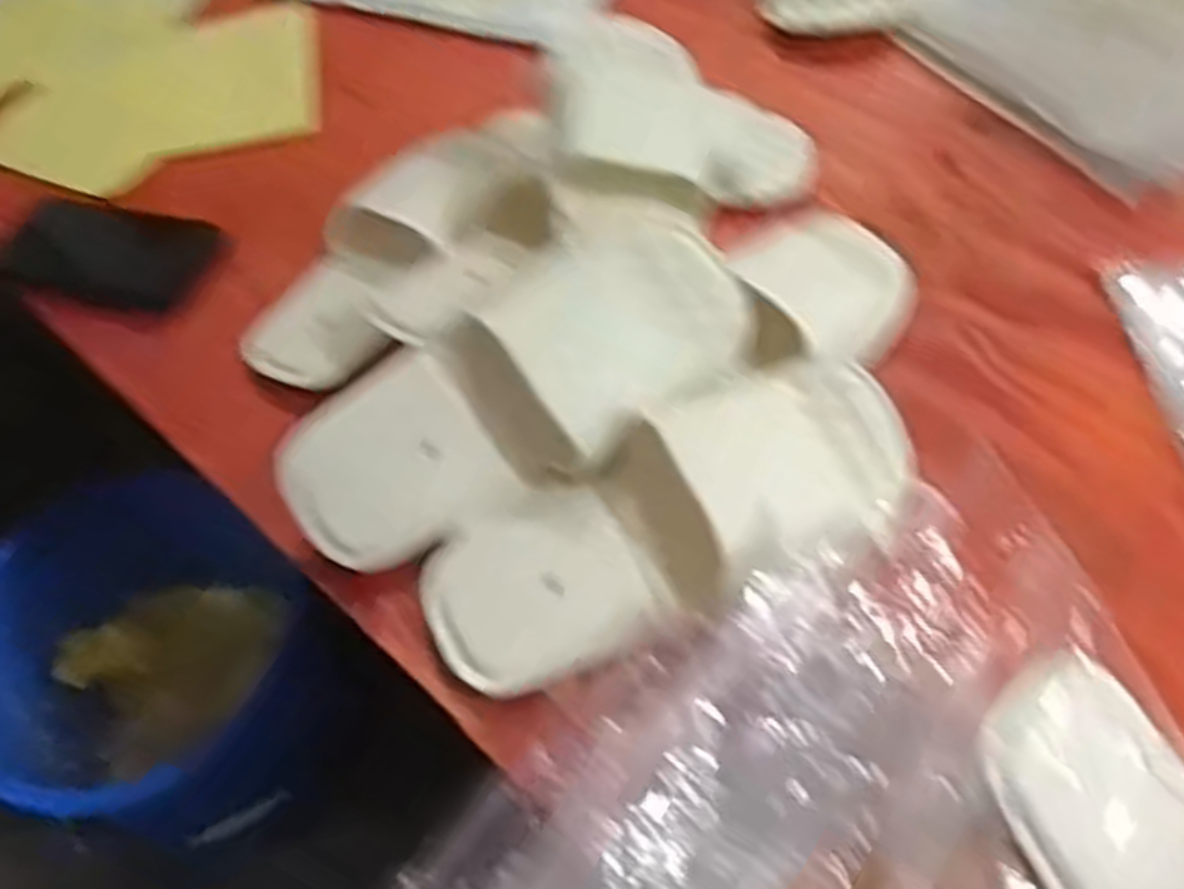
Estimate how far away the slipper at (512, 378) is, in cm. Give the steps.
Opposite edges: (305, 536), (718, 255)
Actual size across the line of sight ~ 27.7 cm
Size in the image = sqrt((718 - 305)**2 + (536 - 255)**2) = 500 px
Focal length ~ 1150 px
Distance = focal length * actual size / size in the image = 1150 * 27.7 / 500 = 63.7 cm
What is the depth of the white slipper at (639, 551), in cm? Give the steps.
Opposite edges: (433, 641), (894, 407)
Actual size across the line of sight ~ 27.6 cm
Size in the image = sqrt((894 - 433)**2 + (641 - 407)**2) = 517 px
Distance = focal length * actual size / size in the image = 1150 * 27.6 / 517 = 61.4 cm
